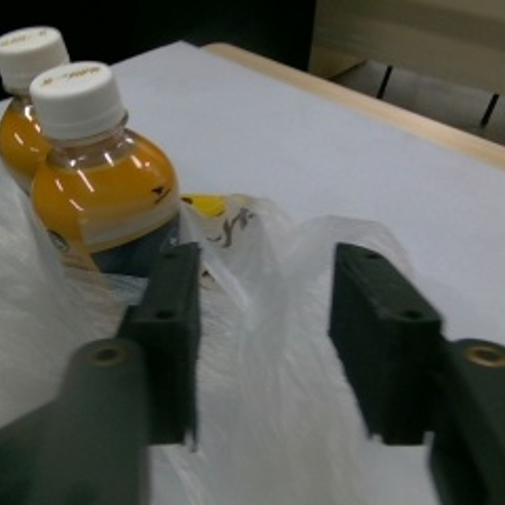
the orange bottle at x=104, y=184 tip-to-tip length:
76 mm
the orange bottle at x=104, y=184 span across:
51 mm
the white cap at x=30, y=51 depth estimate:
188 mm
